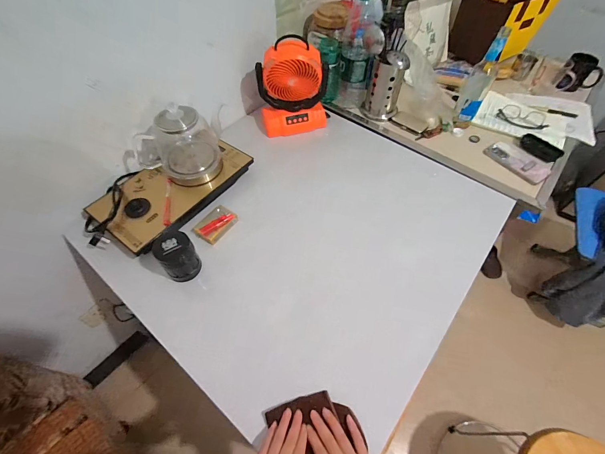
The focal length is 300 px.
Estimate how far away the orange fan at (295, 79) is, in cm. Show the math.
Opposite edges: (291, 34), (291, 135)
True size ≈ 28.4 cm
Size in pixels = 135 − 34 = 101 px
Depth = focal length × true size / size in pixels = 300 × 28.4 / 101 = 84.4 cm
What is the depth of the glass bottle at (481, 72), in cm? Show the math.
Opposite edges: (507, 27), (453, 129)
True size ≈ 32.6 cm
Size in pixels = √((507 − 453)² + (129 − 27)²) = 115 px
Depth = focal length × true size / size in pixels = 300 × 32.6 / 115 = 85.0 cm
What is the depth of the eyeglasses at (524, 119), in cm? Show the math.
Opposite edges: (497, 111), (548, 125)
True size ≈ 16.6 cm
Size in pixels = √((548 − 497)² + (125 − 111)²) = 53 px
Depth = focal length × true size / size in pixels = 300 × 16.6 / 53 = 94.0 cm
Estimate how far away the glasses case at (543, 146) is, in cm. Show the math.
Opposite edges: (520, 138), (559, 158)
True size ≈ 12.6 cm
Size in pixels = √((559 − 520)² + (158 − 138)²) = 44 px
Depth = focal length × true size / size in pixels = 300 × 12.6 / 44 = 85.9 cm
